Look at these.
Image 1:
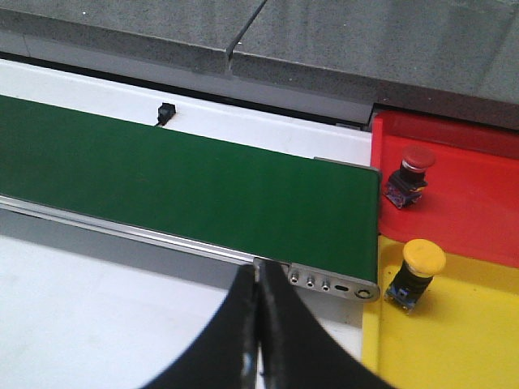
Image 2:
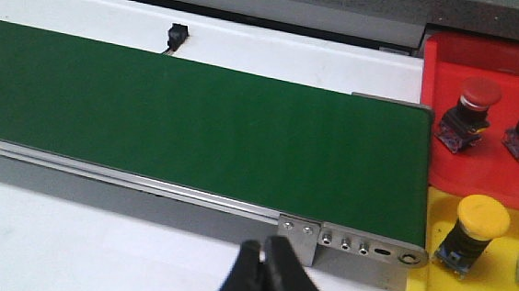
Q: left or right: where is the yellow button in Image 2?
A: right
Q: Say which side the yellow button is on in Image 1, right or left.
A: right
